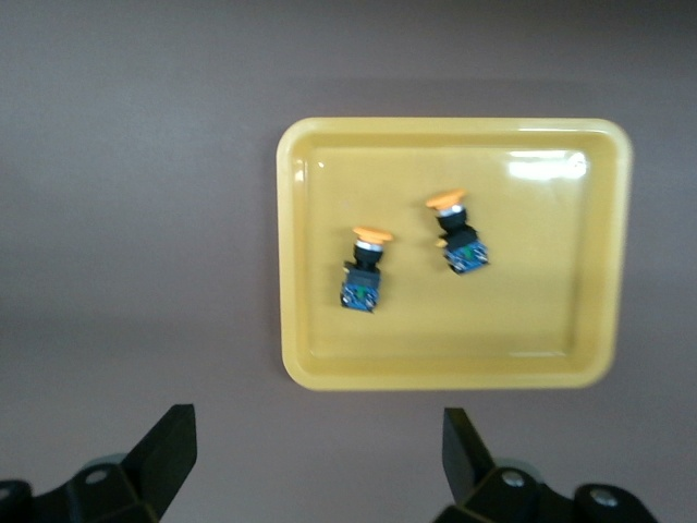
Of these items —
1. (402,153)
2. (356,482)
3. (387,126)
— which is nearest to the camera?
(387,126)

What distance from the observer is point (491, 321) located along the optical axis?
0.447 meters

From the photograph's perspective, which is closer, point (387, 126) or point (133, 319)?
point (387, 126)

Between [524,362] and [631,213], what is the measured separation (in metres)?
0.189

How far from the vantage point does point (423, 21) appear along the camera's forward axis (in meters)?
0.404

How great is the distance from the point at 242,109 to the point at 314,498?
1.390 feet

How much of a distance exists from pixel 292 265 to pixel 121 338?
206mm

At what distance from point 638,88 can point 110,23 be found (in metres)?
0.520

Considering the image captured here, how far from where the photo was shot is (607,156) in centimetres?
40.1

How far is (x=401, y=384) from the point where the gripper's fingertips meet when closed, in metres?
0.279

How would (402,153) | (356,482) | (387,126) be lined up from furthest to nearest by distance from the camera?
(356,482) → (402,153) → (387,126)

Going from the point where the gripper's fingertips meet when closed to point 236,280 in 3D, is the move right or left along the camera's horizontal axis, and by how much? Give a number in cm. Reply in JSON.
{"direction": "left", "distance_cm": 10.8}

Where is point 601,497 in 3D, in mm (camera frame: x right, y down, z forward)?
(57, 53, 95)

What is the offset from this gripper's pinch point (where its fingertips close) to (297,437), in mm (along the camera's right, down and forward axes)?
(-48, 131, 296)

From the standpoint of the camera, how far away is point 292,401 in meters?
0.455

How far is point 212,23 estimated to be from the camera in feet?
1.325

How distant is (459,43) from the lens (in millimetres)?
407

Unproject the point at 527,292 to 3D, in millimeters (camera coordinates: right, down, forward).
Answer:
(186, 31, 442)

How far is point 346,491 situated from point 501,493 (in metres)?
0.421

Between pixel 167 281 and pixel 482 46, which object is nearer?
pixel 482 46

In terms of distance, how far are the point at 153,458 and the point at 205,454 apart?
1.296ft

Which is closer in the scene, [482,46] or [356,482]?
[482,46]

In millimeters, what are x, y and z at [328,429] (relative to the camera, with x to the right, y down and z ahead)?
(-25, 182, 458)

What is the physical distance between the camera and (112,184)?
424 millimetres

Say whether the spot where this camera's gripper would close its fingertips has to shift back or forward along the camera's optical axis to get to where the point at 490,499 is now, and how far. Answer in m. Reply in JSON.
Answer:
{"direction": "back", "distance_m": 0.067}

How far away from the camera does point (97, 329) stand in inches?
17.47

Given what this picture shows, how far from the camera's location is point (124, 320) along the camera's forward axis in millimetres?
443
